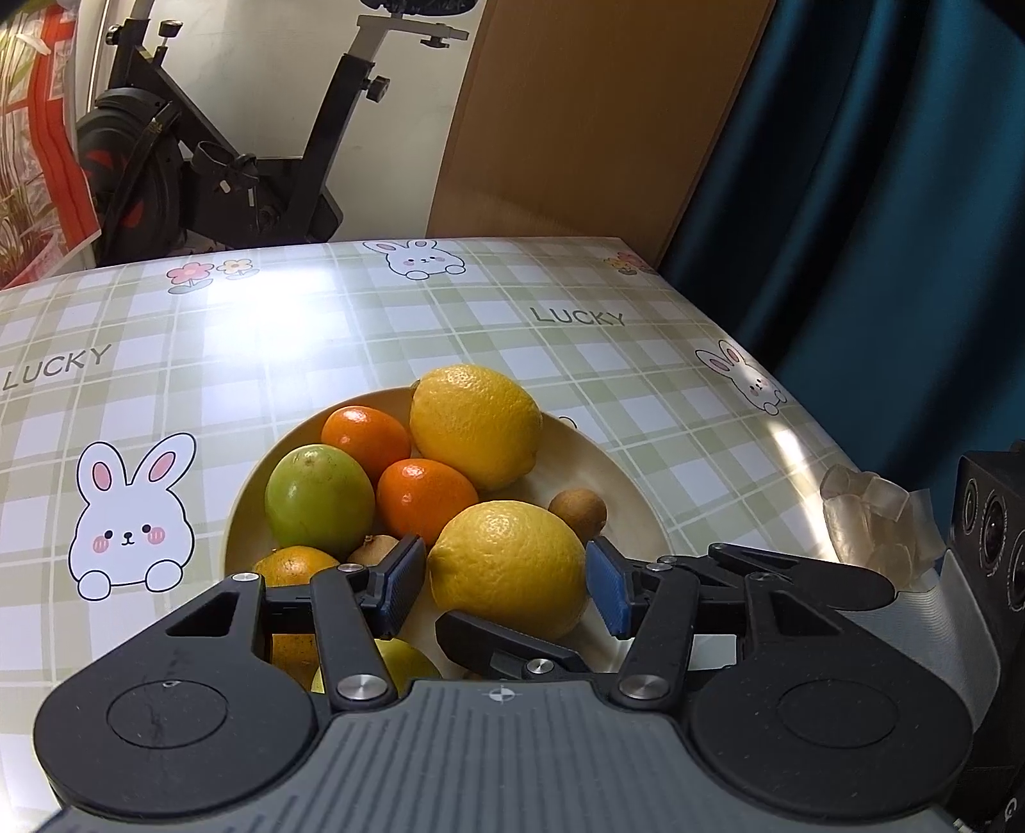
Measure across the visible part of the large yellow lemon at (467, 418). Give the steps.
True size ~ 6.4 cm
Endpoints: (416, 386), (535, 460)
Size in the image = sqrt((535 - 416)**2 + (460 - 386)**2) = 140 px
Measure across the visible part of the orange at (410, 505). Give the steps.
True size ~ 3.7 cm
Endpoints: (387, 528), (451, 467)
Size in the image = sqrt((451 - 387)**2 + (528 - 467)**2) = 88 px
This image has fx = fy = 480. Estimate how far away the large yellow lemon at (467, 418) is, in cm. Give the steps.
Distance from the camera = focal length * true size / size in the image = 480 * 6.4 / 140 = 21.9 cm
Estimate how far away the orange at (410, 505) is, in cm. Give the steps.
Distance from the camera = focal length * true size / size in the image = 480 * 3.7 / 88 = 20.2 cm
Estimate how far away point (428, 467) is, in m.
0.198
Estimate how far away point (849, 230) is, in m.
0.365
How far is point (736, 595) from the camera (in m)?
0.092
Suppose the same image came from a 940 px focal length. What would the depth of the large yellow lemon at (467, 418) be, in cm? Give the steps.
Distance from the camera = focal length * true size / size in the image = 940 * 6.4 / 140 = 43.0 cm
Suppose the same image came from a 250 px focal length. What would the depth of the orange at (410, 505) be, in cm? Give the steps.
Distance from the camera = focal length * true size / size in the image = 250 * 3.7 / 88 = 10.5 cm
